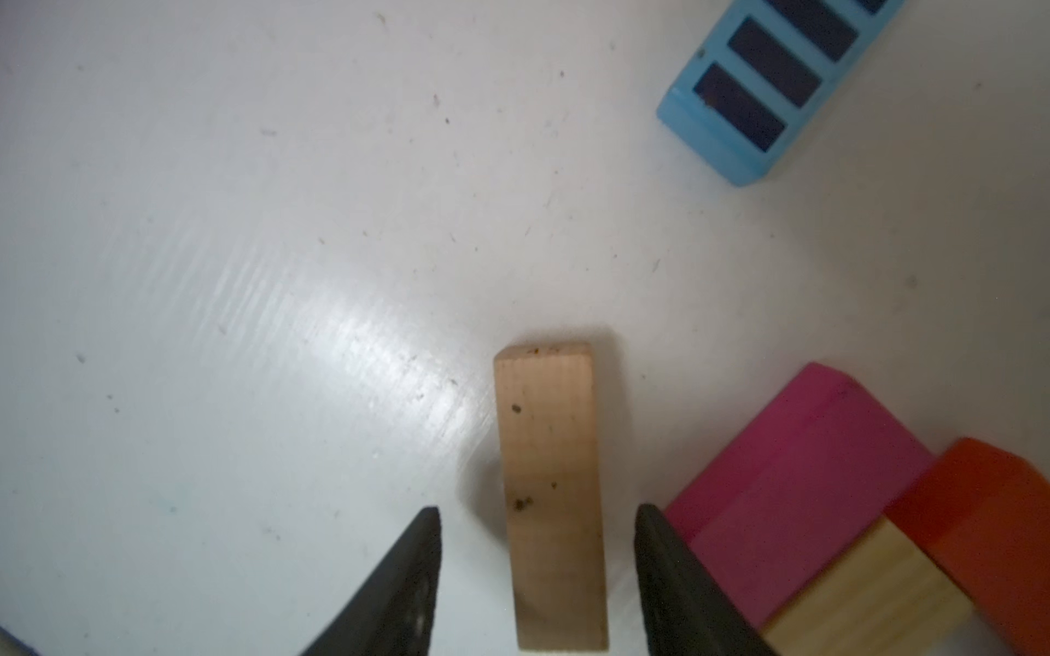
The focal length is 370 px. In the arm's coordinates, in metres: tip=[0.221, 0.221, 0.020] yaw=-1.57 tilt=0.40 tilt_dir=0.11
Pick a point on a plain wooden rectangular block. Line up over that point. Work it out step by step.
Plain wooden rectangular block: at (548, 455)
Spot straight below the gripper: (532, 532)
Error right in the picture ≈ 0.004 m
Error up in the picture ≈ 0.020 m
Picture right, in the arm's axes = (cos(yaw), sin(yaw)) = (cos(-1.57), sin(-1.57)) = (0.001, -1.000)
Picture up, in the arm's axes = (-sin(yaw), cos(yaw)) = (1.000, 0.001)
Move = error right × picture right + error up × picture up = 0.004 × (0.001, -1.000) + 0.020 × (1.000, 0.001) = (0.020, -0.004) m
New position = tip + move = (0.221, 0.221) + (0.020, -0.004) = (0.241, 0.217) m
Length of the move = √(0.020² + (-0.004)²) = 0.02040 m
Lined up before moving (within 0.02 m)? 0.02040 ≥ 0.02, so no
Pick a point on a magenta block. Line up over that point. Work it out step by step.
Magenta block: at (797, 482)
Spot straight below the gripper: (532, 532)
Error right in the picture ≈ 0.066 m
Error up in the picture ≈ 0.015 m
Picture right, in the arm's axes = (cos(yaw), sin(yaw)) = (cos(-1.57), sin(-1.57)) = (0.001, -1.000)
Picture up, in the arm's axes = (-sin(yaw), cos(yaw)) = (1.000, 0.001)
Move = error right × picture right + error up × picture up = 0.066 × (0.001, -1.000) + 0.015 × (1.000, 0.001) = (0.015, -0.066) m
New position = tip + move = (0.221, 0.221) + (0.015, -0.066) = (0.236, 0.155) m
Length of the move = √(0.015² + (-0.066)²) = 0.068 m
Lined up before moving (within 0.02 m)? 0.068 ≥ 0.02, so no
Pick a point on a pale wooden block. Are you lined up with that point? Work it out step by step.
Pale wooden block: at (862, 591)
Spot straight below the gripper: (532, 532)
Error right in the picture ≈ 0.082 m
Error up in the picture ≈ -0.011 m
Picture right, in the arm's axes = (cos(yaw), sin(yaw)) = (cos(-1.57), sin(-1.57)) = (0.001, -1.000)
Picture up, in the arm's axes = (-sin(yaw), cos(yaw)) = (1.000, 0.001)
Move = error right × picture right + error up × picture up = 0.082 × (0.001, -1.000) + (-0.011) × (1.000, 0.001) = (-0.011, -0.082) m
New position = tip + move = (0.221, 0.221) + (-0.011, -0.082) = (0.210, 0.139) m
Length of the move = √((-0.011)² + (-0.082)²) = 0.083 m
Lined up (within 0.02 m)? 0.083 ≥ 0.02, so no
